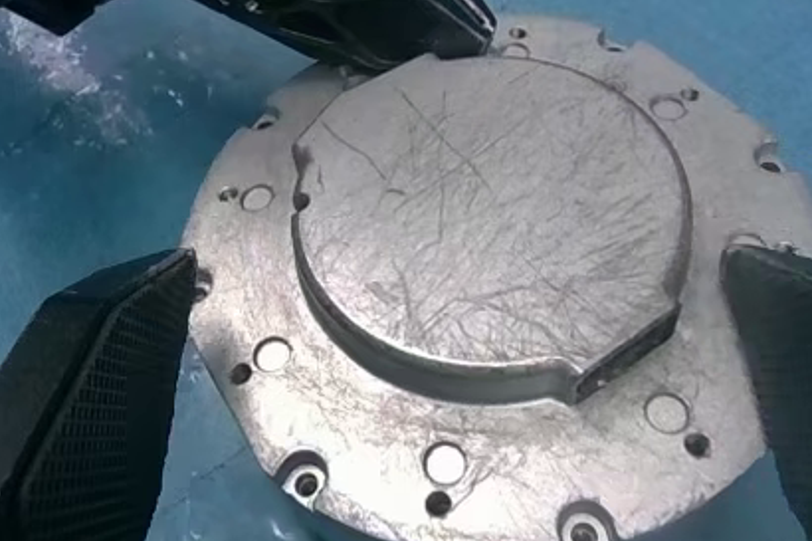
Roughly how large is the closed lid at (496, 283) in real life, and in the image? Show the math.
Actual size ≈ 9.1 cm
Edges: (297, 77), (706, 500)
Size in pixels = √((706 - 297)² + (500 - 77)²) = 588 px
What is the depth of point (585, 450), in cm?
9.5
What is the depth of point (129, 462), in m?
0.080
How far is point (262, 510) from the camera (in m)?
0.136
